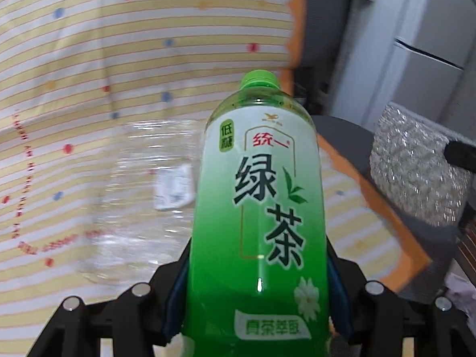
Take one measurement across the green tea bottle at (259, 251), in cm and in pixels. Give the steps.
Actual size ≈ 5.3 cm
Opposite edges: (190, 251), (326, 251)
Apparent size = 326 - 190 = 136 px
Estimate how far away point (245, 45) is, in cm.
31.9
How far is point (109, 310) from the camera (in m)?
0.07
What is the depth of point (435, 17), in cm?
39.7
